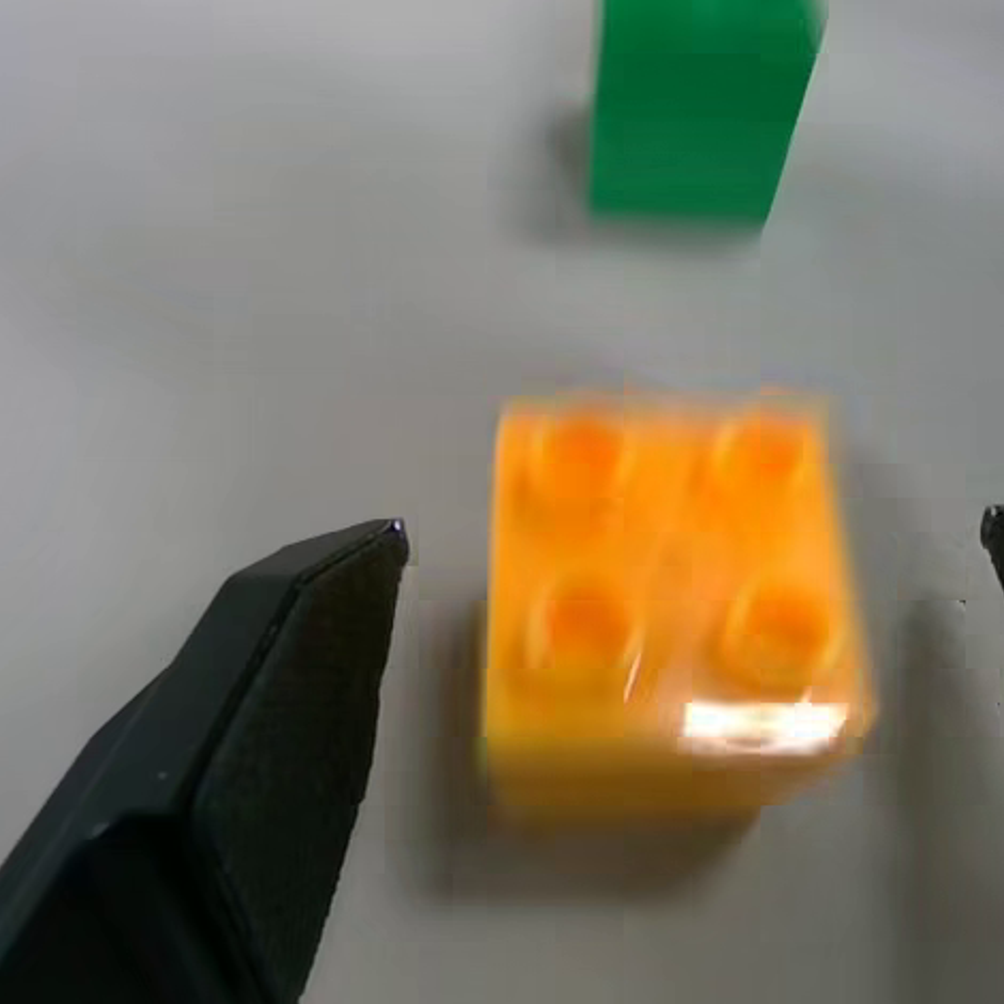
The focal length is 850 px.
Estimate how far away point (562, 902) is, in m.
0.092
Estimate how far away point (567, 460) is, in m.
0.085
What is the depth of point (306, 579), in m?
0.077
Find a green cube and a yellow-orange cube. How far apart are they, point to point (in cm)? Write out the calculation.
Green cube: at (706, 65), depth ≈ 12.0 cm
Yellow-orange cube: at (678, 669), depth ≈ 7.7 cm
Gap across the image ≈ 7.9 cm
Depth gap = 12.0 − 7.7 = 4.3 cm
Total distance = √(gap across the image² + depth gap²) = √(7.9² + 4.3²) = 9.0 cm
